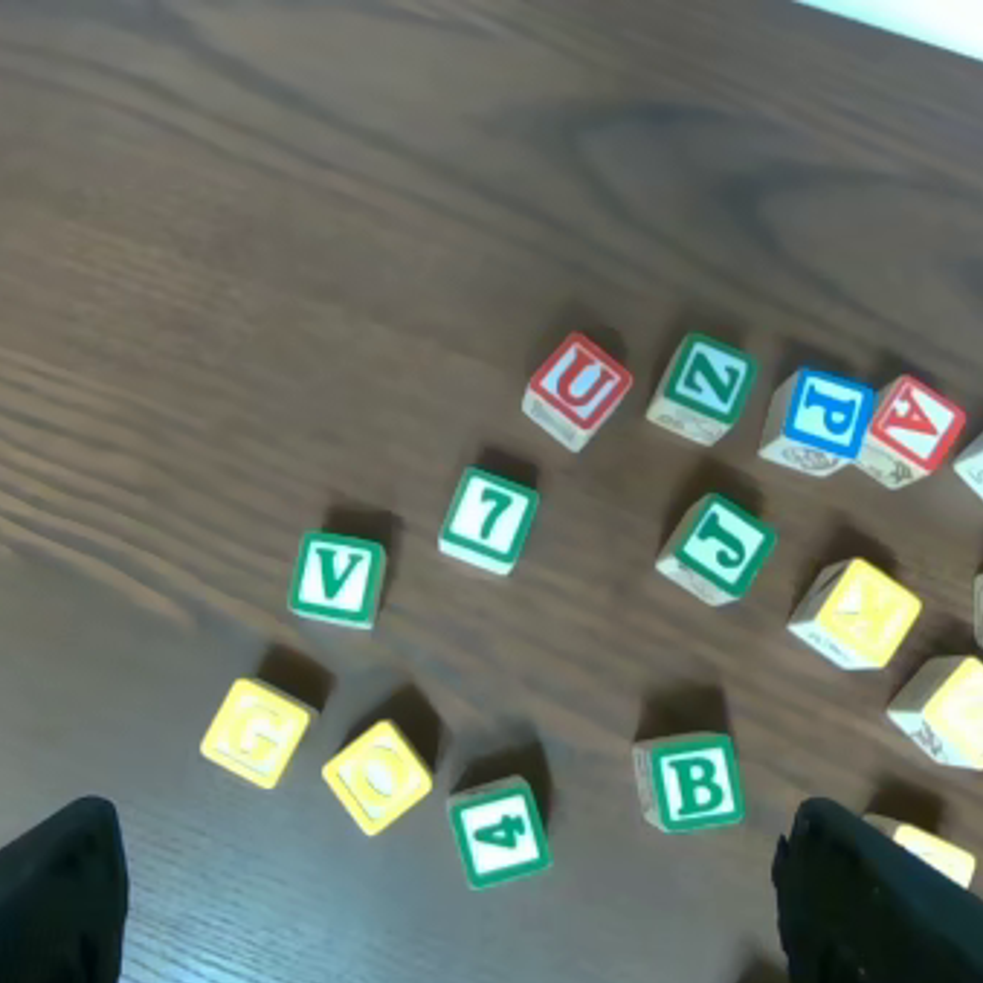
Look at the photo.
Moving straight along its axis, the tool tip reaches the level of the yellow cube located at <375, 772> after 7.5 inches.
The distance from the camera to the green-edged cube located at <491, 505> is 13.8 inches.
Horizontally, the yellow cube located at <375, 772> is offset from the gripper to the left.
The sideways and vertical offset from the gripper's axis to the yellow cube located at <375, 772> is 0.9 inches left and 6.1 inches down.
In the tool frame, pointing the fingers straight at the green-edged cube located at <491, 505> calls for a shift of 0.7 inches right and 3.0 inches down.
